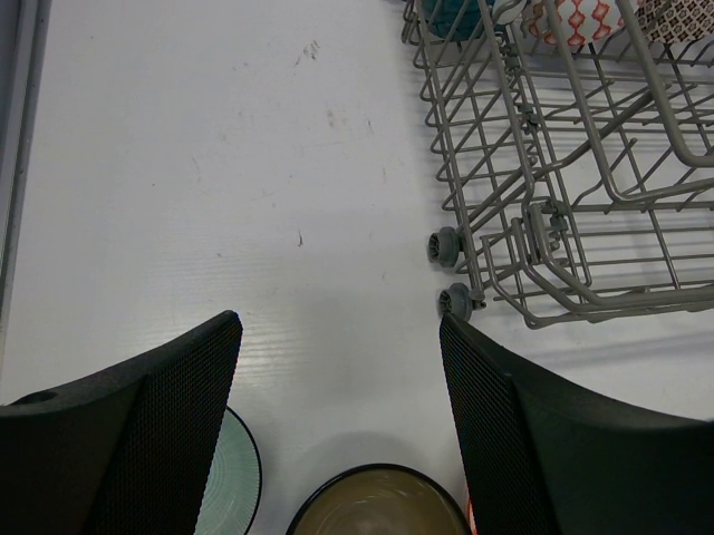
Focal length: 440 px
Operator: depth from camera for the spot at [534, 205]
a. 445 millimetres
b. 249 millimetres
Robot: b
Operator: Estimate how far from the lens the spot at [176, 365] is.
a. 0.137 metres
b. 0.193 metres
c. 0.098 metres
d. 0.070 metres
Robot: c
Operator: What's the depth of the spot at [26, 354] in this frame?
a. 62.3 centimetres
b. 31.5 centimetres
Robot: b
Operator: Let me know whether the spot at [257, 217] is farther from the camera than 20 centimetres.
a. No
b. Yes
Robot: b
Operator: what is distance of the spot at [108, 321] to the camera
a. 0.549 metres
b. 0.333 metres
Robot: b
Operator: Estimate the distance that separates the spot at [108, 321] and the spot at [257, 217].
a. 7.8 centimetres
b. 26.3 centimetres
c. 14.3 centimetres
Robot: c
